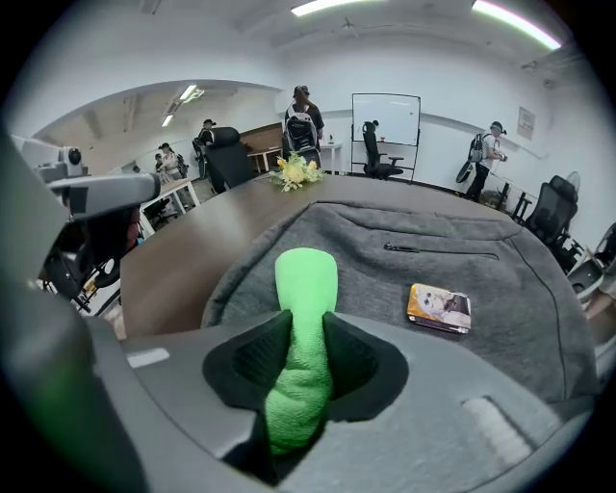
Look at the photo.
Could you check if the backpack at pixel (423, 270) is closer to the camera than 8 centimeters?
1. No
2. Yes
1
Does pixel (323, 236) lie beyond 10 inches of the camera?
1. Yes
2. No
2
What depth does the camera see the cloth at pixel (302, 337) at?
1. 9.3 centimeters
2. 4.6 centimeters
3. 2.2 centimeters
1
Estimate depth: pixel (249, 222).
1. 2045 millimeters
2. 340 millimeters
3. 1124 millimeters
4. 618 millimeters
2
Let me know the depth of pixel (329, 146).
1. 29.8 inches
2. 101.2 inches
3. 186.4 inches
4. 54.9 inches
2
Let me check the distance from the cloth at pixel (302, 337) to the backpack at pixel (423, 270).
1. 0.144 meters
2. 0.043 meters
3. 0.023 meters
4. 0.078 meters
1
